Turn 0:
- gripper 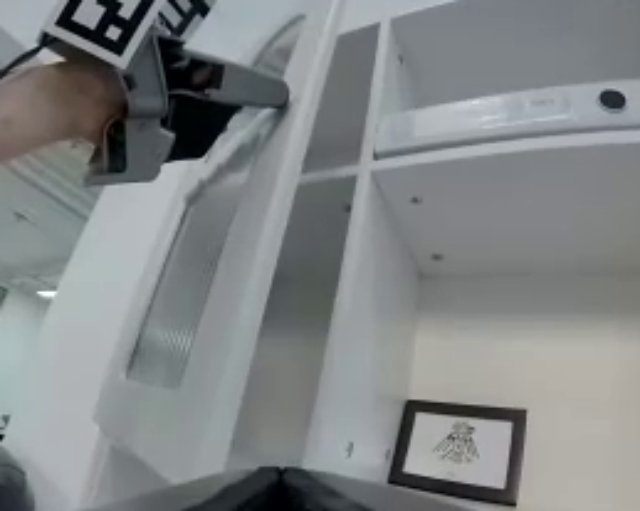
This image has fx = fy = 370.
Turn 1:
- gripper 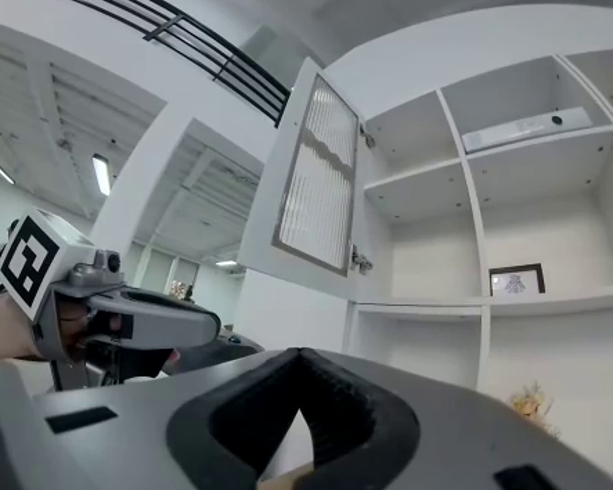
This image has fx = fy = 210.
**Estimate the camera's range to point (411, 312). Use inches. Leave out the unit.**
14.6

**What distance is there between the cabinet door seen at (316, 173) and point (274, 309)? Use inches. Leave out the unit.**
30.8

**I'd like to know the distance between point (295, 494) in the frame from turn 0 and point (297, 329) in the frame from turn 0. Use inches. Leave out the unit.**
20.0

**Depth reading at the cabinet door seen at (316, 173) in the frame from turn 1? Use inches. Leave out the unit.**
17.0

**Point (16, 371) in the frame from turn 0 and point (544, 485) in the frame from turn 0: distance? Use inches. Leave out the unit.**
259.4

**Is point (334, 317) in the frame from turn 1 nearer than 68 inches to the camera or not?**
Yes.

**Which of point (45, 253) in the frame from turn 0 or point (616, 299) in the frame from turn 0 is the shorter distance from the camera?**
point (616, 299) in the frame from turn 0

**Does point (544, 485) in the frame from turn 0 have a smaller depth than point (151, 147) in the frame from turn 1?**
Yes.

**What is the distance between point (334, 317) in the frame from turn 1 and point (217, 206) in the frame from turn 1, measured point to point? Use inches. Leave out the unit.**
98.9

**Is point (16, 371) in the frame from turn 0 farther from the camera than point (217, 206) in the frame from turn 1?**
Yes.

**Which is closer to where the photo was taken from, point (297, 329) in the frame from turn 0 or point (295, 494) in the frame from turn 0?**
point (295, 494) in the frame from turn 0

